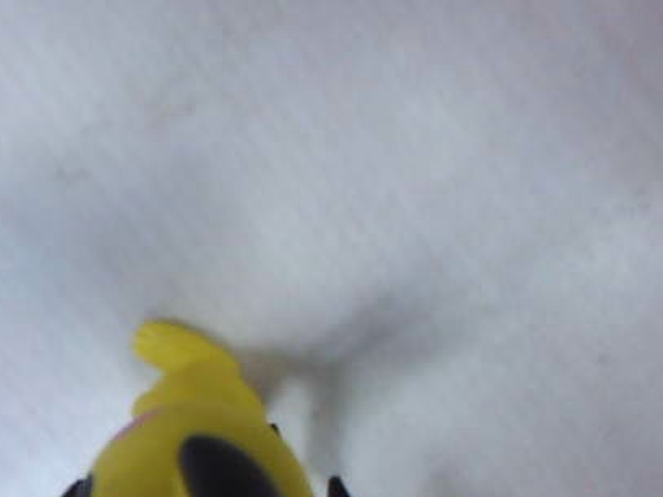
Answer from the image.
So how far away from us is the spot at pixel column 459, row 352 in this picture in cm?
12.4 centimetres.
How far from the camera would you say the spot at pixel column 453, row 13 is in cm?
10.9 centimetres.
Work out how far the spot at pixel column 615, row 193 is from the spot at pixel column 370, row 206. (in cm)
3.8 centimetres.
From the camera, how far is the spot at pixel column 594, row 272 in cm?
12.3 centimetres.
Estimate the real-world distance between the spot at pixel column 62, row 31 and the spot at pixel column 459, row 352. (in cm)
8.0 centimetres.
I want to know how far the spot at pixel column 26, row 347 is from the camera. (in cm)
11.7 centimetres.
